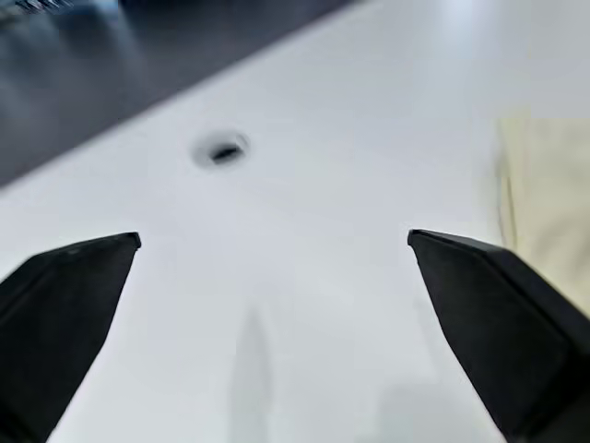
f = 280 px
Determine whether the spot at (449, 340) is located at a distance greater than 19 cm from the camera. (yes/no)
No
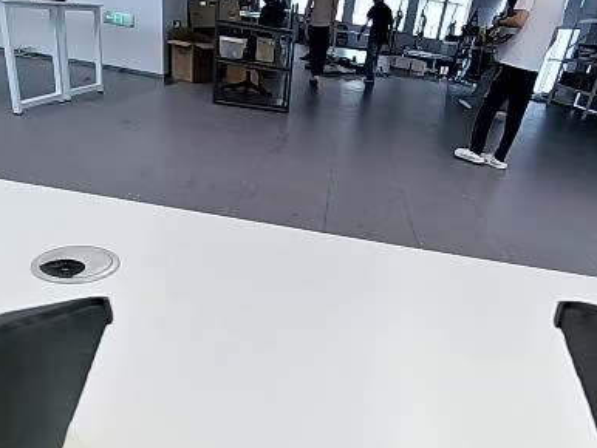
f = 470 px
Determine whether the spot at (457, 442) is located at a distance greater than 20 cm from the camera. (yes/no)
Yes
